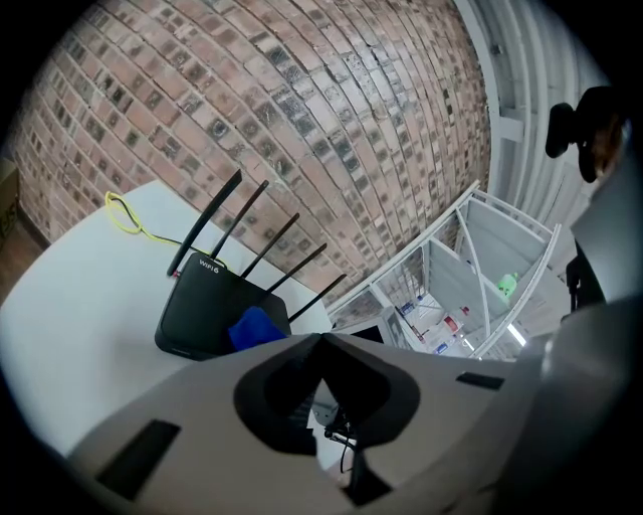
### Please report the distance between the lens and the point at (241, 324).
Roughly 199 millimetres.

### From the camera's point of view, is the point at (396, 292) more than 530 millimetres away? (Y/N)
Y.

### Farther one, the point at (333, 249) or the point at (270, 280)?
The point at (333, 249).

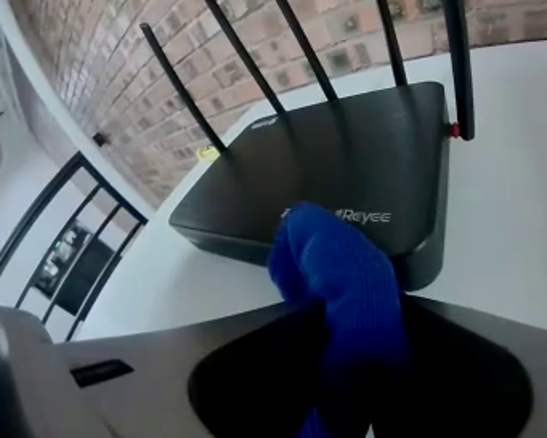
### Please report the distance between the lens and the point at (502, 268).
Roughly 95 millimetres.

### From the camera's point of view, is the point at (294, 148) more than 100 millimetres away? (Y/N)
Y.

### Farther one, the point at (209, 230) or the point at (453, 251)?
The point at (209, 230).

